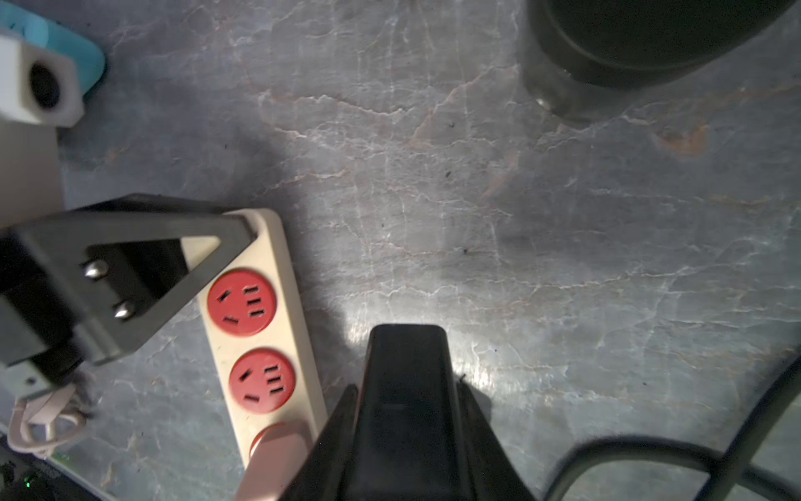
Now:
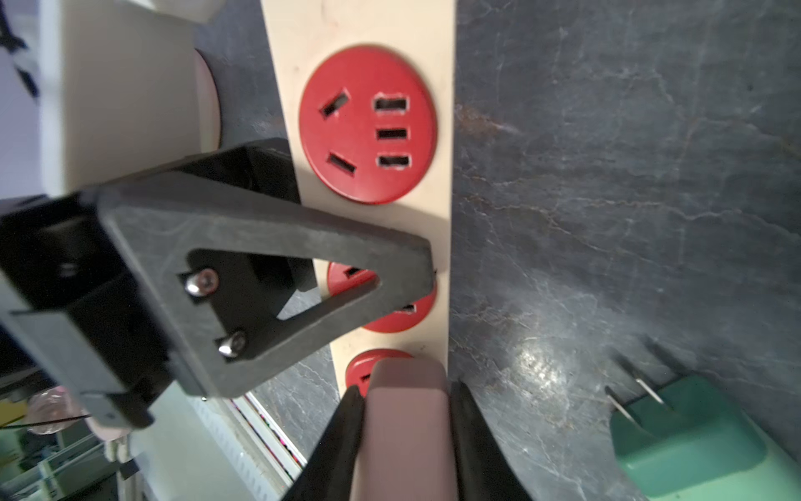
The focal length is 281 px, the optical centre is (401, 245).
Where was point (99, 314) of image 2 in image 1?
moved
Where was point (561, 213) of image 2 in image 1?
[329, 311]
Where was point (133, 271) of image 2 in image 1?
moved
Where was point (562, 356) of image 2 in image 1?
hidden
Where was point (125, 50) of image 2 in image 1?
out of view
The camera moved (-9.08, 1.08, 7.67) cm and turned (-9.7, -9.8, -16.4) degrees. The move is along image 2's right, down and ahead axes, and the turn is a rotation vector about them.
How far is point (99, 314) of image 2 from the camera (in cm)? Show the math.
Same point in image 1: it moved, so can't triangulate
Estimated depth ≈ 6.8 cm
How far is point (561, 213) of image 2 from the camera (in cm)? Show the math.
Same point in image 1: (329, 311)
Lens distortion: small
Without the rotation = (329, 311) rotated by (9.7, 9.8, 16.4) degrees = (371, 246)
Shift in x = 371 - 561 = -190 px
Pixels from centre = 371 - 401 = -30 px
Depth = (focal length × move right - pixels from centre × move ahead) / shift = (281 × (-9.08) - (-30) × 7.67) / (-190) = (-2551.48 - (-230.1)) / (-190) = -2321.38 / (-190) = 12.2 cm
